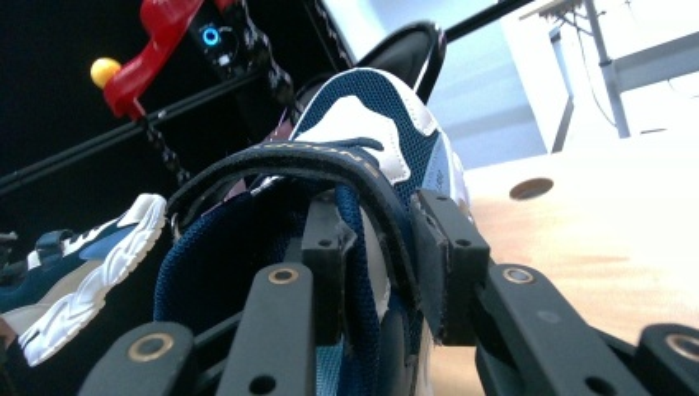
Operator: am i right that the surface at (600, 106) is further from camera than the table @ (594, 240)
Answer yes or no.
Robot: Yes
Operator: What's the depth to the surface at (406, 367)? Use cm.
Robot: Its depth is about 9.6 centimetres.
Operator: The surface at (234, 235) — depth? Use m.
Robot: Roughly 0.107 metres from the viewpoint.
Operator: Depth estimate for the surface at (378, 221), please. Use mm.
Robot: About 93 millimetres from the camera.
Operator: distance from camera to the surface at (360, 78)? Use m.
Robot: Estimated at 0.174 metres.
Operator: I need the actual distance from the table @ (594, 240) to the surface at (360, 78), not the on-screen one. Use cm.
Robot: Around 26.1 centimetres.
